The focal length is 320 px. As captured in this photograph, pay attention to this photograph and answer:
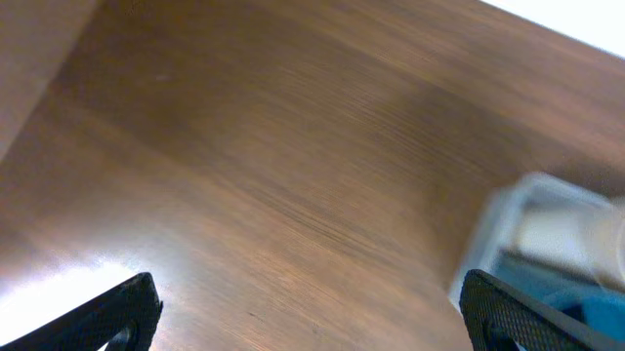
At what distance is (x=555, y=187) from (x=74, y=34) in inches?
28.51

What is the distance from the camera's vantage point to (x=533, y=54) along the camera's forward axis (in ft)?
1.479

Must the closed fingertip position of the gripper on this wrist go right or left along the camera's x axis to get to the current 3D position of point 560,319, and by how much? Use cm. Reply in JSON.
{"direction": "right", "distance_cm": 5.2}

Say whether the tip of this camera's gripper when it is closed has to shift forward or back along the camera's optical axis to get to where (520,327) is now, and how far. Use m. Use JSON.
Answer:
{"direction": "back", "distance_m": 0.025}

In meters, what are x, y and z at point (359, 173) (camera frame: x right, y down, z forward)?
(0.066, -0.005, 0.452)

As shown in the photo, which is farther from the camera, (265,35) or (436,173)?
(265,35)

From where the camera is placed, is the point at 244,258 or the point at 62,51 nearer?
the point at 244,258

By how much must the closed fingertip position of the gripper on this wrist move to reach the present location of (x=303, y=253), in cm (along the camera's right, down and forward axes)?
(-1.4, 7.4, 35.0)

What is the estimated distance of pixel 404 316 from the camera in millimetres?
423

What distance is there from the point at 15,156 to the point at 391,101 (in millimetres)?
599

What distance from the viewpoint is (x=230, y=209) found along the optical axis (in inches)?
18.20

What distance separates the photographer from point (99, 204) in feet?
1.581

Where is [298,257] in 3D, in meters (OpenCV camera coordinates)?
(-0.022, 0.115, 0.445)

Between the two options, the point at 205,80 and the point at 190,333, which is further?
the point at 205,80

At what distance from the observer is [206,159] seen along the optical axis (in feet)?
1.558

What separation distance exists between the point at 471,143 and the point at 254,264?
1.147 feet

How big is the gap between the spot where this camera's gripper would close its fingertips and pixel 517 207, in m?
0.318

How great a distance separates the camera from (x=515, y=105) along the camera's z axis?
1.456 feet

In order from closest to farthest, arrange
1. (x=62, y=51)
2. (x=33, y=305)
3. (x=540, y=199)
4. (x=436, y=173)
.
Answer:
(x=540, y=199), (x=436, y=173), (x=33, y=305), (x=62, y=51)

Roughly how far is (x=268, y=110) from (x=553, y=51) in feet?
1.378

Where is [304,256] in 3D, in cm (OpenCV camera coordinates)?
(-1.3, 11.3, 44.4)

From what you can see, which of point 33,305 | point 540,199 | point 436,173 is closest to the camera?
point 540,199

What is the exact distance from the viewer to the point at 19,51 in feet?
1.503

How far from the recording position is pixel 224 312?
0.445 m

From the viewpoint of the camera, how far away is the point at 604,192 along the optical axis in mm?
419

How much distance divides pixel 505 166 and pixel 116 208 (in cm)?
56.9

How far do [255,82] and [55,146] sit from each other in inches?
13.29
